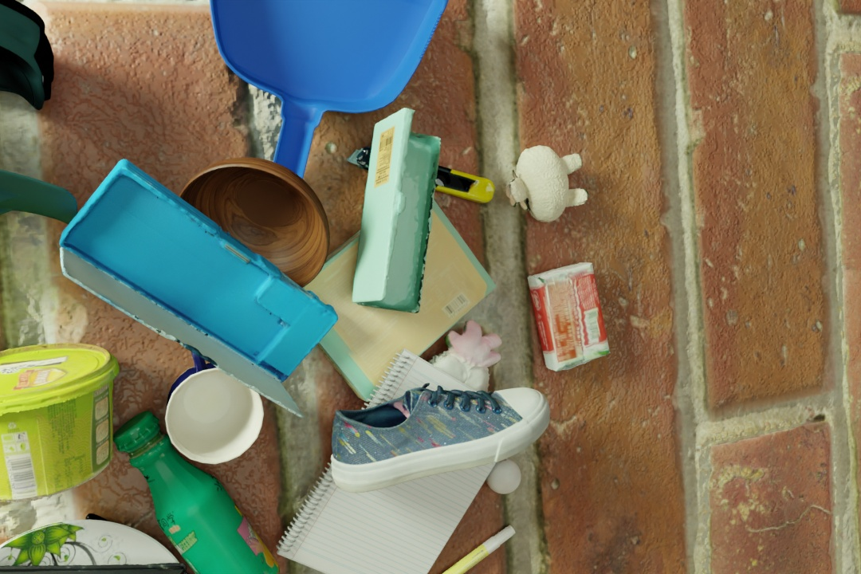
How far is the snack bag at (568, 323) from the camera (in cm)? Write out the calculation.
Opposite edges: (557, 268), (577, 366)
Physical span across the line of sight ≈ 11.7 cm
Span in the image = √((577 - 557)² + (366 - 268)²) = 100 px
Focal length ≈ 730 px
Depth = focal length · physical span / span in the image = 730 · 11.7 / 100 = 85.4 cm
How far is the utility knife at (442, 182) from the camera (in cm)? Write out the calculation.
Opposite edges: (351, 155), (494, 194)
Physical span across the line of sight ≈ 16.2 cm
Span in the image = √((494 - 351)² + (194 - 155)²) = 148 px
Depth = focal length · physical span / span in the image = 730 · 16.2 / 148 = 79.9 cm
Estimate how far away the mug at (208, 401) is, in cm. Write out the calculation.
Opposite edges: (169, 392), (252, 445)
Physical span across the line of sight ≈ 9.4 cm
Span in the image = √((252 - 169)² + (445 - 392)²) = 98 px
Depth = focal length · physical span / span in the image = 730 · 9.4 / 98 = 70.0 cm
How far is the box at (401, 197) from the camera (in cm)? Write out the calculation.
Opposite edges: (410, 108), (385, 308)
Physical span across the line of sight ≈ 19.7 cm
Span in the image = √((410 - 385)² + (308 - 108)²) = 202 px
Depth = focal length · physical span / span in the image = 730 · 19.7 / 202 = 71.2 cm
